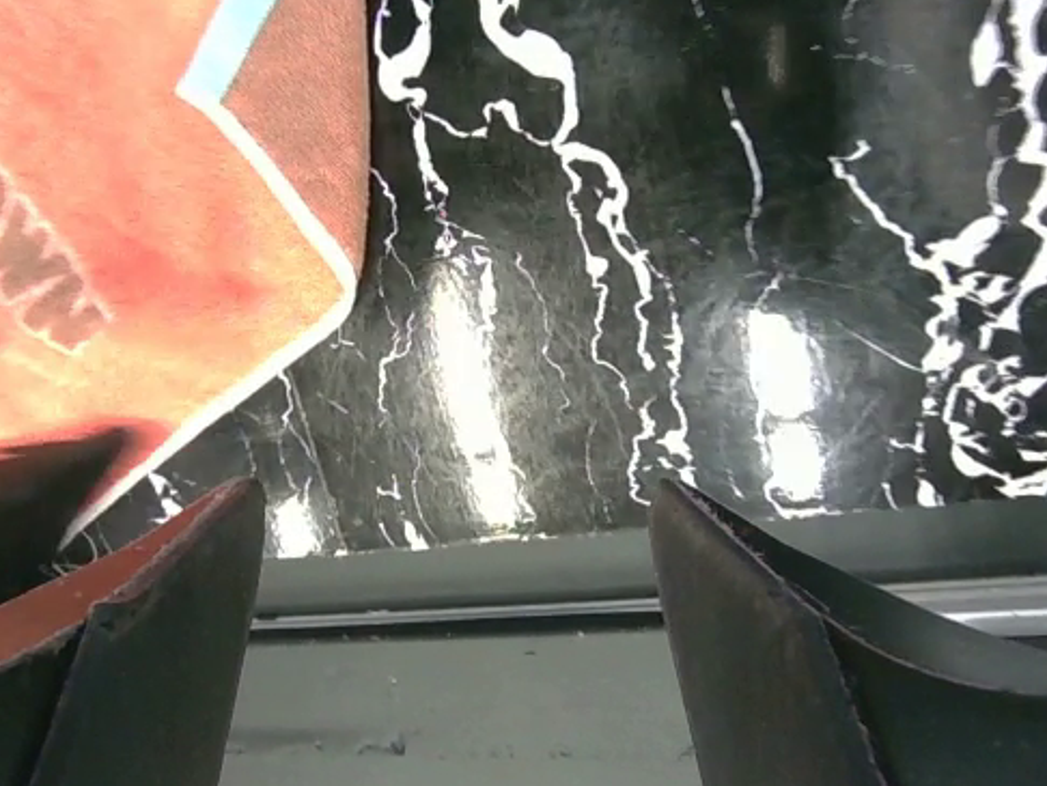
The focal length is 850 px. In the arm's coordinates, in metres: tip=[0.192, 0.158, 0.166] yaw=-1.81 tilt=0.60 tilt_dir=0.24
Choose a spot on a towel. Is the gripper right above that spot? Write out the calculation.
Towel: pixel (65, 93)
Going straight down, the gripper lands at: (600, 301)
Gap right in the image: about -0.201 m
Gap up in the image: about 0.070 m
Image right, in the arm's axes = (cos(yaw), sin(yaw)) = (cos(-1.81), sin(-1.81)) = (-0.237, -0.972)
Image up, in the arm's axes = (-sin(yaw), cos(yaw)) = (0.972, -0.237)
Move = gap right * image right + gap up * image up = -0.201 * (-0.237, -0.972) + 0.070 * (0.972, -0.237) = (0.116, 0.179) m
Target = tip + move = (0.192, 0.158) + (0.116, 0.179) = (0.308, 0.337) m
Distance to move = sqrt(0.116^2 + 0.179^2) = 0.213 m
Lined up (within 0.02 m)? 0.213 >= 0.02, so no
